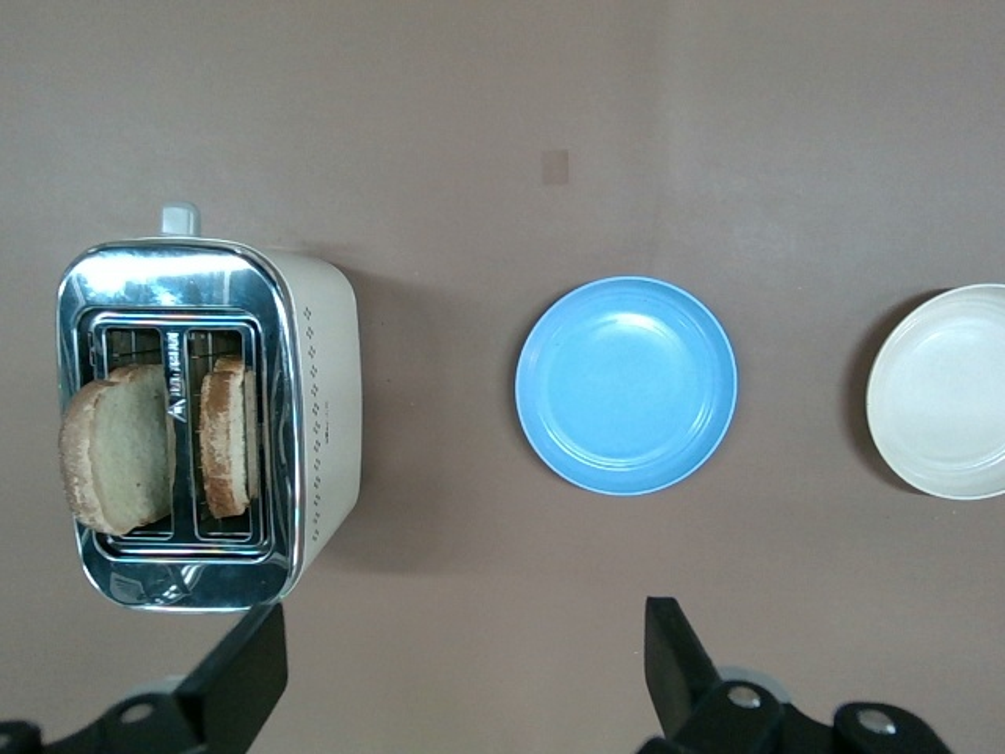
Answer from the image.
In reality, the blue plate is 19.9 cm wide.
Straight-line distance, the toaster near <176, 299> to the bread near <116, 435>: 9.2 cm.
